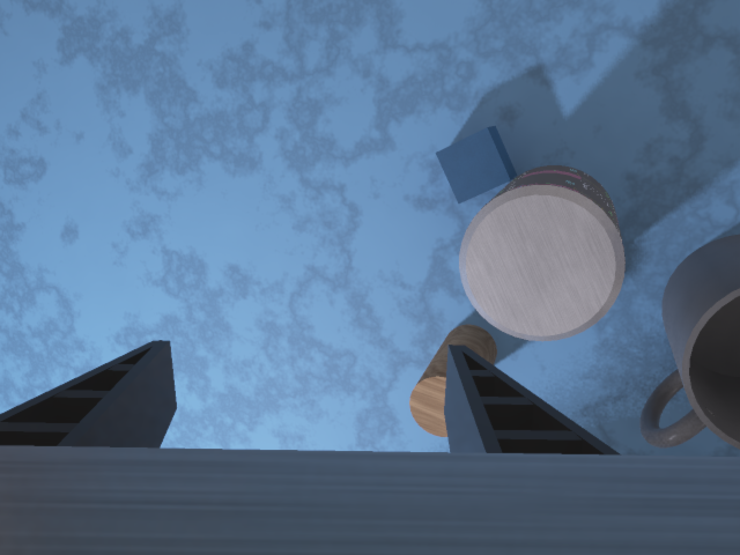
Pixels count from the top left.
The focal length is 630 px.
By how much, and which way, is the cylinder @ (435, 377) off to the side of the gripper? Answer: 0.045 meters right.
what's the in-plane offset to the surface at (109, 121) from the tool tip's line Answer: 0.186 meters left / 0.001 meters up.
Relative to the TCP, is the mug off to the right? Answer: Yes.
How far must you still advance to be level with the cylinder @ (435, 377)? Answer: 0.201 meters.
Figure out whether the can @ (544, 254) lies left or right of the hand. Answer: Right.
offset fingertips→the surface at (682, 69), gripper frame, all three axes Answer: 0.181 meters right / 0.042 meters up / 0.263 meters forward.
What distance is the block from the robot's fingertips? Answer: 0.270 meters.
